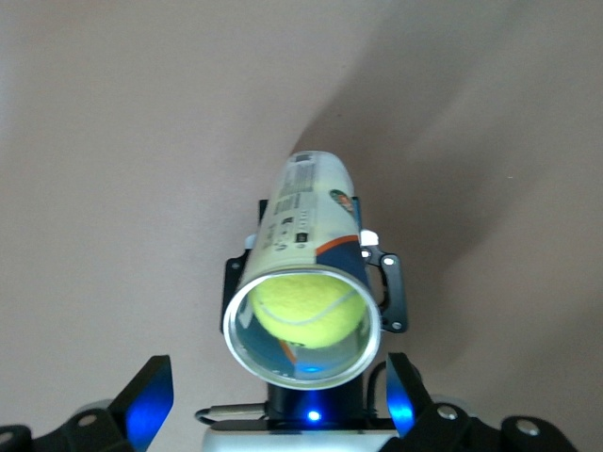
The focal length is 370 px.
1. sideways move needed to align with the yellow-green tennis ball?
Right by 0.5 inches.
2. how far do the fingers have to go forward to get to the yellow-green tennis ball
0.5 inches.
